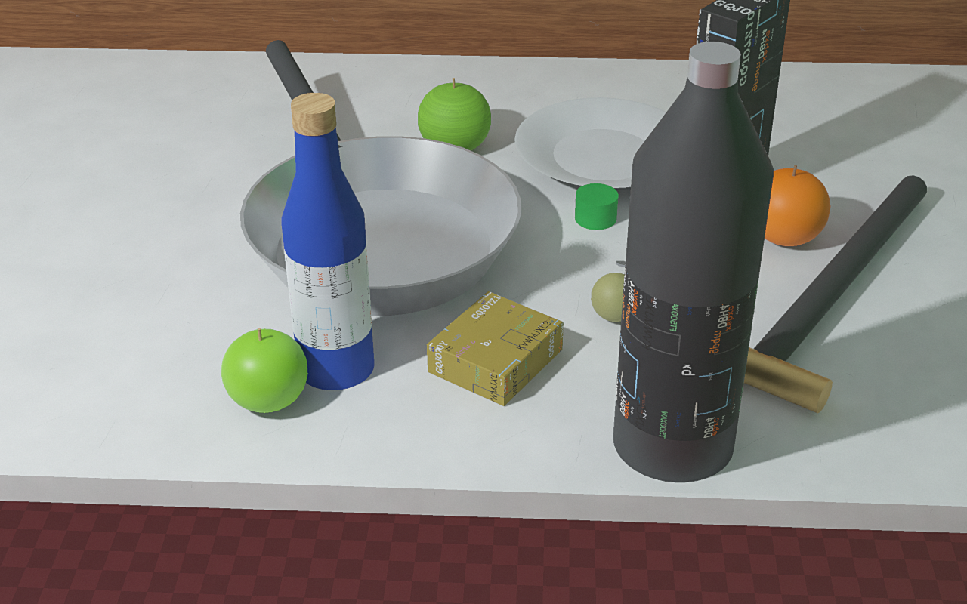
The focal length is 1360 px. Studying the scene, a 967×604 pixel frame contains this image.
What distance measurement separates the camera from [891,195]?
121.6 cm

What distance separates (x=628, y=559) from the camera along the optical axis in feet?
5.733

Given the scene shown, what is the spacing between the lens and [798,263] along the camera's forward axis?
117.4 cm

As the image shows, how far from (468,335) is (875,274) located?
1.203ft

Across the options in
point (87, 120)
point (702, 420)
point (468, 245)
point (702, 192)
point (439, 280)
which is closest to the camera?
point (702, 192)

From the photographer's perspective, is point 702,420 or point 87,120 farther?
point 87,120

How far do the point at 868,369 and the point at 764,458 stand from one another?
5.48 inches

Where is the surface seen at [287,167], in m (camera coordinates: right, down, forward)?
(-0.176, -0.121, 1.226)

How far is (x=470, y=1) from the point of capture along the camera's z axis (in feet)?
5.068

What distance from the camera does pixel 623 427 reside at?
0.962 m

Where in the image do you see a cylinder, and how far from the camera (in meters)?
(596, 206), 1.201 meters

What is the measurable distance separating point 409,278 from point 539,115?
0.925 feet

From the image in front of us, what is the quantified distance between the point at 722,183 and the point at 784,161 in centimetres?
51.5

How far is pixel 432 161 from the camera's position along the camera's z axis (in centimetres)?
125.5

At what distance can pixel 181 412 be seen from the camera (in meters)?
1.022

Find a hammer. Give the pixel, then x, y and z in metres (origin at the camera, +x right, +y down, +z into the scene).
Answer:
(820, 300), at (0.270, -0.001, 1.091)

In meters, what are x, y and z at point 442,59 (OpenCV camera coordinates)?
(-0.045, -0.265, 1.485)

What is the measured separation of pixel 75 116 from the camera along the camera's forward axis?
4.546 feet

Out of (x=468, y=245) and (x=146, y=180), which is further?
(x=146, y=180)
